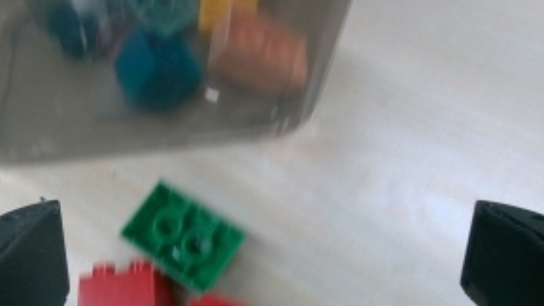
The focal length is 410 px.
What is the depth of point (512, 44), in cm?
22.4
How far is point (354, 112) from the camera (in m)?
0.22
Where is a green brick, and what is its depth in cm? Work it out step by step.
Pixel: (191, 240)
Endpoints: (140, 210), (225, 267)
Span in pixels = √((225 - 140)² + (267 - 210)²) = 102 px
Physical span ≈ 4.6 cm
Depth = focal length · physical span / span in pixels = 410 · 4.6 / 102 = 18.5 cm
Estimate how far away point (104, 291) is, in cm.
16.4
